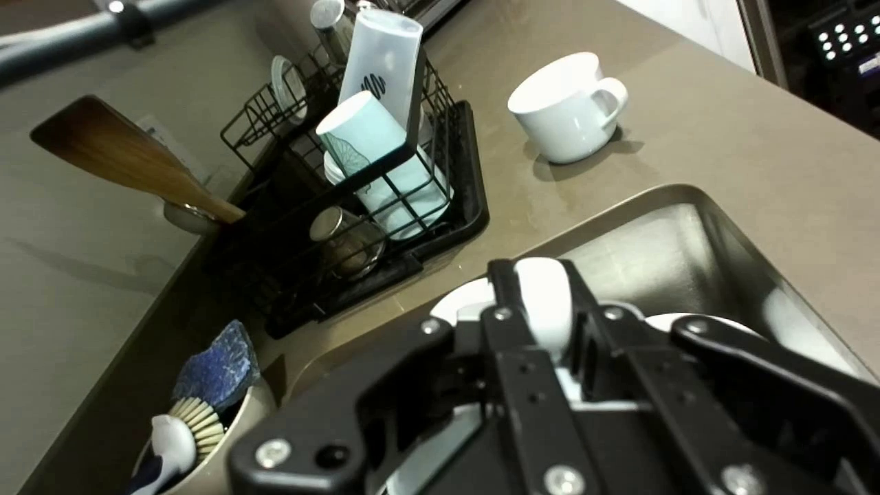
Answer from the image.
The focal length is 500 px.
The white mug near (566, 104) width in centimetres? No need to be exact.
Answer: 9 cm.
Can you tell how far the white mug near (566, 104) is from the camera in centimetres? No need to be exact.
Answer: 44 cm.
How far is the white handle near (609, 86) away from the white mug near (566, 104) in centimetres? No need to be exact.
Answer: 4 cm.
Is it the black dish rack near (267, 260) or the white handle near (609, 86) that's closer to the camera?
Answer: The white handle.
